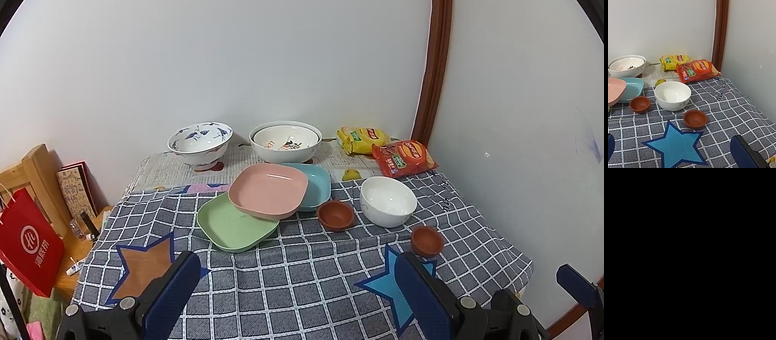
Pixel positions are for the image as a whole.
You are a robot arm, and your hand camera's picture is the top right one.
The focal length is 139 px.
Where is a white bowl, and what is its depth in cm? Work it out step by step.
Pixel: (673, 95)
Edges: (654, 96), (690, 96)
Apparent size = 690 − 654 = 36 px
Actual size ≈ 12.1 cm
Depth = focal length × actual size ÷ apparent size = 139 × 12.1 ÷ 36 = 46.7 cm
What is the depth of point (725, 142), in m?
0.361
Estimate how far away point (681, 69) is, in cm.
60.5
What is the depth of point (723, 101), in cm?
49.0
